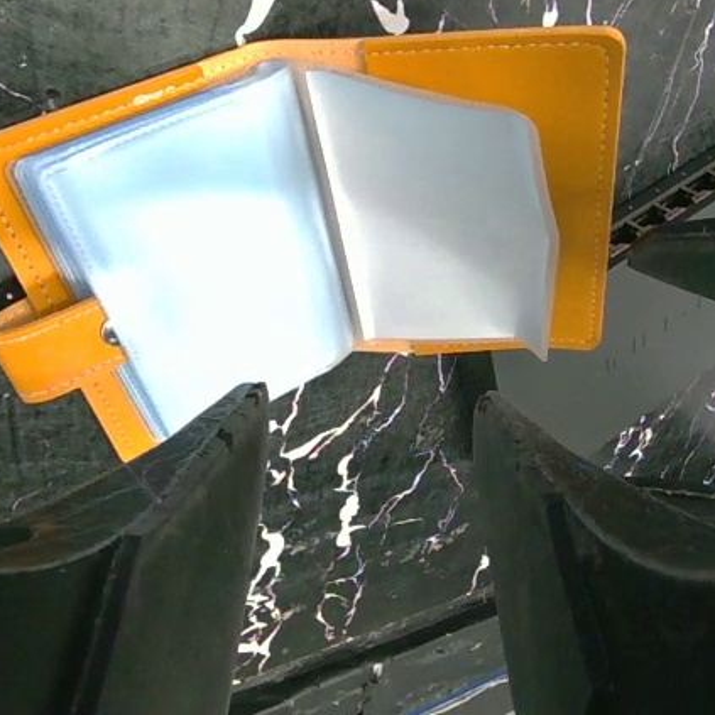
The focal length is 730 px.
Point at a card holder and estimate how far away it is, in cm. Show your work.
Position in the image: (71, 217)
Endpoints: (27, 291), (613, 150)
Size in the image = √((613 - 27)² + (291 - 150)²) = 603 px
Actual size ≈ 14.3 cm
Distance from the camera = focal length · actual size / size in the image = 730 · 14.3 / 603 = 17.3 cm
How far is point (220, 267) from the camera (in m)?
0.19
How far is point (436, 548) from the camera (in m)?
0.35
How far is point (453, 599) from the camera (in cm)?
38.1
